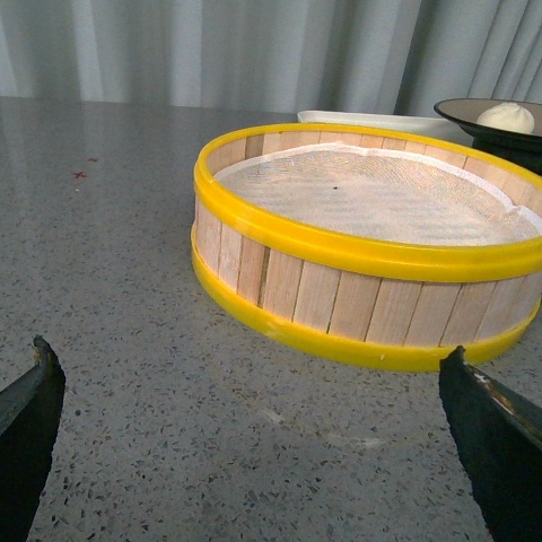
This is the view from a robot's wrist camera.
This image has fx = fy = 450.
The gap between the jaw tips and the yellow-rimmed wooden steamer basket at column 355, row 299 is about 117 millimeters.
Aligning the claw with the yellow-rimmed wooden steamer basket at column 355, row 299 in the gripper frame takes 58 millimeters to the right and 41 millimeters down.
